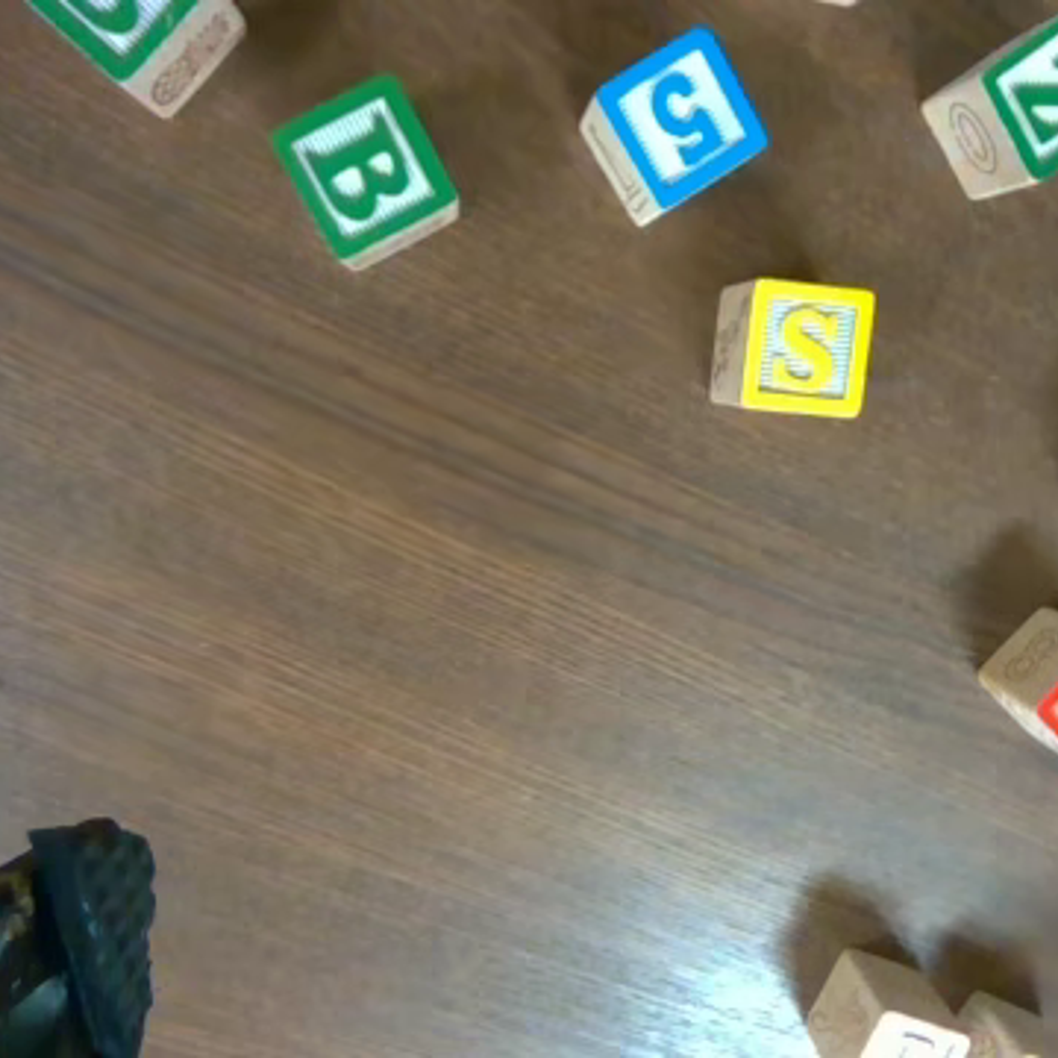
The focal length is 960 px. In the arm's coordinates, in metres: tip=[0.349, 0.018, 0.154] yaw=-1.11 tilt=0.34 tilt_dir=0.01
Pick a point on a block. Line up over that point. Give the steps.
Block: at (668, 121)
Spot straight below the gripper: (524, 562)
Error right in the image ~ 0.031 m
Error up in the image ~ 0.107 m
Image right, in the arm's axes = (cos(yaw), sin(yaw)) = (cos(-1.11), sin(-1.11)) = (0.445, -0.896)
Image up, in the arm's axes = (-sin(yaw), cos(yaw)) = (0.896, 0.445)
Move = error right * image right + error up * image up = 0.031 * (0.445, -0.896) + 0.107 * (0.896, 0.445) = (0.110, 0.020) m
Goal = tip + move = (0.349, 0.018) + (0.110, 0.020) = (0.459, 0.038) m
Distance to move = sqrt(0.110**2 + 0.020**2) = 0.112 m
Lined up already (within 0.02 m)? 0.112 >= 0.02, so no
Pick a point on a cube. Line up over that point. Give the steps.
Cube: at (792, 324)
Spot straight below the gripper: (524, 562)
Error right in the image ~ 0.061 m
Error up in the image ~ 0.062 m
Image right, in the arm's axes = (cos(yaw), sin(yaw)) = (cos(-1.11), sin(-1.11)) = (0.445, -0.896)
Image up, in the arm's axes = (-sin(yaw), cos(yaw)) = (0.896, 0.445)
Move = error right * image right + error up * image up = 0.061 * (0.445, -0.896) + 0.062 * (0.896, 0.445) = (0.083, -0.027) m
Goal = tip + move = (0.349, 0.018) + (0.083, -0.027) = (0.432, -0.009) m
Distance to move = sqrt(0.083**2 + (-0.027)**2) = 0.087 m
Lined up already (within 0.02 m)? 0.087 >= 0.02, so no
